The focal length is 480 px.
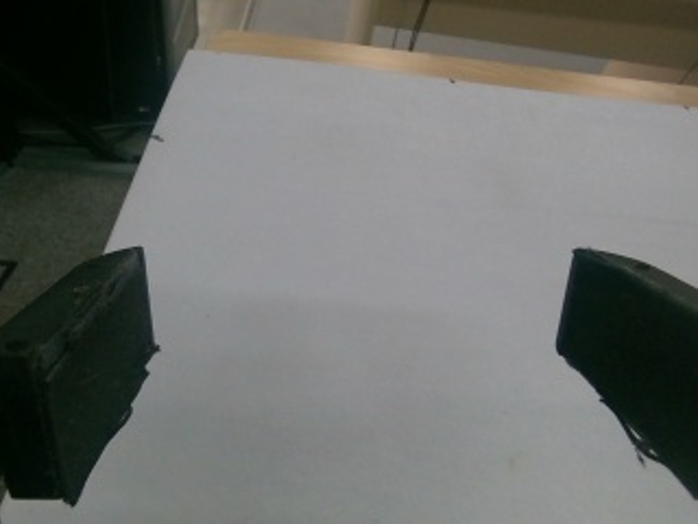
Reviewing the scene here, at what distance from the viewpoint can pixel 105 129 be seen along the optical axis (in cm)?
127.6

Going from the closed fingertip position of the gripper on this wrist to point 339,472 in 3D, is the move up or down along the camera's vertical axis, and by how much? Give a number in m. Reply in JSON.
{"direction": "down", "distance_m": 0.064}

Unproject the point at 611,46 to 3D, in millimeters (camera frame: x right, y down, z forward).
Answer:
(810, -667, 1541)

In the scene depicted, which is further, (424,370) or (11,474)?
(424,370)

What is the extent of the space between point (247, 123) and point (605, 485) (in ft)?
0.799

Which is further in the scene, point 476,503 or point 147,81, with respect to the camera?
point 147,81

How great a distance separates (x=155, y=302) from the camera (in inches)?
6.96

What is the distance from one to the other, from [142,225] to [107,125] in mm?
1268

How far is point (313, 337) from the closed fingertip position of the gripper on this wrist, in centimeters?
7.5

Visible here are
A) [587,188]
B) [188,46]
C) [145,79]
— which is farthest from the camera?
[188,46]

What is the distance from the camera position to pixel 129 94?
1.263 meters

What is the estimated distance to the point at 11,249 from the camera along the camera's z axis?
1025 mm

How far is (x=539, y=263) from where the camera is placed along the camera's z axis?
0.785 feet

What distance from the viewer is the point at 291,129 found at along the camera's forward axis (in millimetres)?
283

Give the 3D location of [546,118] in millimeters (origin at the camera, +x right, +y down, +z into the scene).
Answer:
(142, -104, 357)

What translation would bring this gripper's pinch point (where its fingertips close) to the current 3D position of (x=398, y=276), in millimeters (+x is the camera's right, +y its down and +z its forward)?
(22, 4, 102)

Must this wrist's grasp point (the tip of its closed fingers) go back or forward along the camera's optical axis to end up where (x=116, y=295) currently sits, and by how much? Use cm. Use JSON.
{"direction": "back", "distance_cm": 3.7}

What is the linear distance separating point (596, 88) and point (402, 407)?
1.416 ft

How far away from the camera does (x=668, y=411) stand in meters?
0.080

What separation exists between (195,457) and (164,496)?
0.014m

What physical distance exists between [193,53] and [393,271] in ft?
0.783

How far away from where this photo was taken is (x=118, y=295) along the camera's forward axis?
0.247 feet

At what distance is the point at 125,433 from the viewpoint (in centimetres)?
14.0

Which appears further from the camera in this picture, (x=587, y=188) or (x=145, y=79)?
(x=145, y=79)

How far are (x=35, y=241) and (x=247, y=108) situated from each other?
3.358 ft

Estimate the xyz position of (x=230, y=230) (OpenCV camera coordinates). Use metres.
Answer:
(-0.055, -0.014, 0.213)

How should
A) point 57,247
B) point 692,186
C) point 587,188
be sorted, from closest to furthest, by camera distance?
point 587,188
point 692,186
point 57,247
